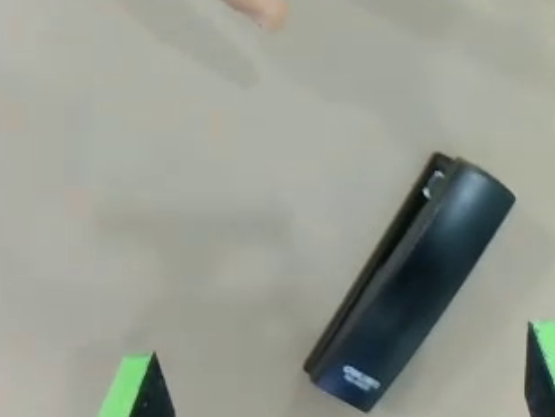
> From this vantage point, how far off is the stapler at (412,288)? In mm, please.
255 millimetres
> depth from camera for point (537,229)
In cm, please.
30.3 centimetres
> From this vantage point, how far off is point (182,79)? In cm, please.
29.8 centimetres
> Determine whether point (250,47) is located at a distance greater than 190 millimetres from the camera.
Yes
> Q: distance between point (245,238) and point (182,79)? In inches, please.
3.1 inches
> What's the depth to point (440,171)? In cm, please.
29.2 centimetres
